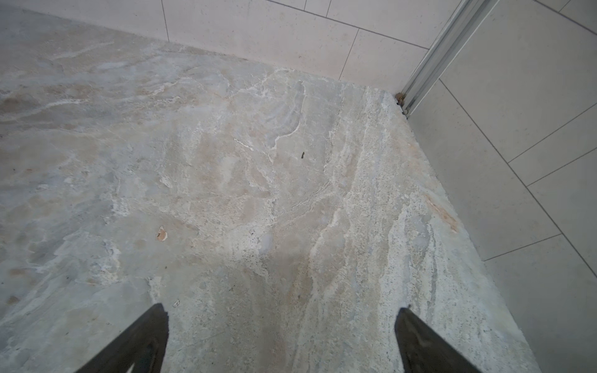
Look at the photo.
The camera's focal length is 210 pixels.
The z-distance from the camera to the point at (x=459, y=107) is 34 cm.
Along the camera's viewing axis, the point at (x=426, y=314) is 18 cm out.
The point at (x=265, y=343) lies at roughly 15 cm from the camera.
